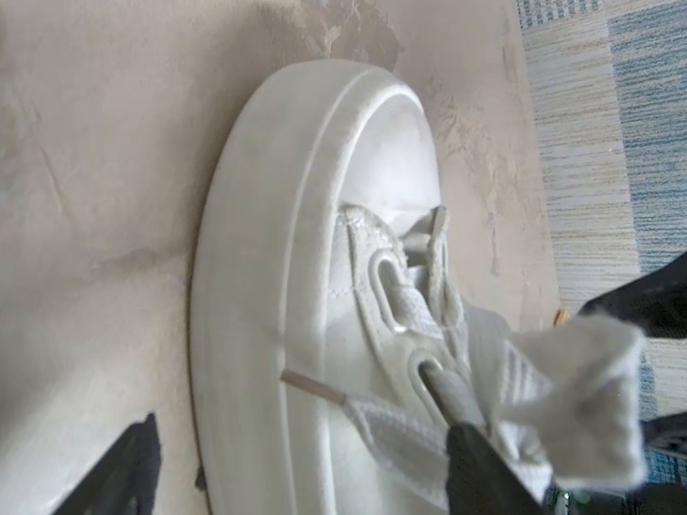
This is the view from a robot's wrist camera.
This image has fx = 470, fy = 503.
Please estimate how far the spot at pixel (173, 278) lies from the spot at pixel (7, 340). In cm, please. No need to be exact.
4
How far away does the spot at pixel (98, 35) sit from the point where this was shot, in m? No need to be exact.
0.11
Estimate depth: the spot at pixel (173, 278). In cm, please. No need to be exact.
13
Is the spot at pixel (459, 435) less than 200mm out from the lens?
yes
